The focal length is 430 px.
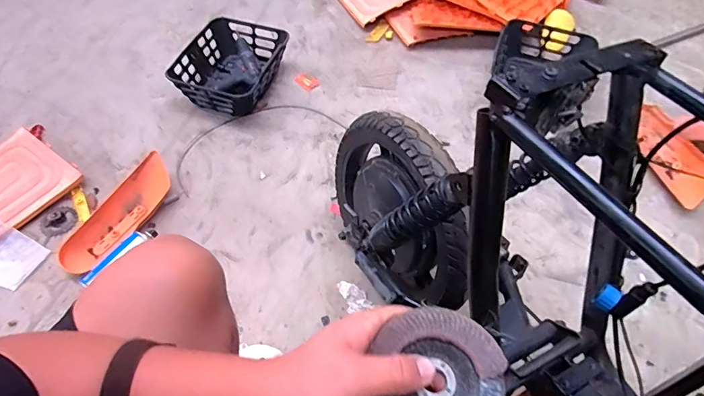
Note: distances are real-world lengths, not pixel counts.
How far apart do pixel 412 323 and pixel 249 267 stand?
2.436ft

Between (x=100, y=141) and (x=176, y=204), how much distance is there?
358 millimetres

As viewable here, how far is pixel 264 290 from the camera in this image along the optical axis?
0.964 m

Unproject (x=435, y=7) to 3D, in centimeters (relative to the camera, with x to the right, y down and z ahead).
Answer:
(29.8, -69.3, 160.7)

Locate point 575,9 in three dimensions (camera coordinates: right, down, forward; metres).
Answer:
(0.844, -0.716, 1.721)

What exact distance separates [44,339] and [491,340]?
1.086 feet

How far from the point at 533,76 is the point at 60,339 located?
0.453 m

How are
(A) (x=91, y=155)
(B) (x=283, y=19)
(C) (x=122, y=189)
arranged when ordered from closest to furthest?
(C) (x=122, y=189), (A) (x=91, y=155), (B) (x=283, y=19)

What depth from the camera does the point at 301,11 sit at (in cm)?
171.6

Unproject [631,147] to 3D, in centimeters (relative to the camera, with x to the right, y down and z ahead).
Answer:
(31.9, -5.7, 52.0)

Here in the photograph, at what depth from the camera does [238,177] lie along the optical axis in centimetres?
114.9

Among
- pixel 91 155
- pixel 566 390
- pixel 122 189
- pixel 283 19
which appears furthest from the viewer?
pixel 283 19

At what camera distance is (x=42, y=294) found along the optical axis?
924 mm

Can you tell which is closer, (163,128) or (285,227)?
(285,227)

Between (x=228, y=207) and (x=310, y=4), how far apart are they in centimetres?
105.1

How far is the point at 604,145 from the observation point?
1.746 ft

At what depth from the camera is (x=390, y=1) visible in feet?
5.402

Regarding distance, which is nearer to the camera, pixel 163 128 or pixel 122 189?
pixel 122 189

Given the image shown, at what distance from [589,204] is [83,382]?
0.411 metres

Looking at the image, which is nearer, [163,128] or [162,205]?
[162,205]

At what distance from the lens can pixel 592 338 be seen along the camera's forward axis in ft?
2.040

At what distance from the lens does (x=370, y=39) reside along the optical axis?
5.201ft

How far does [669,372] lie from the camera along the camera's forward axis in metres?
0.911
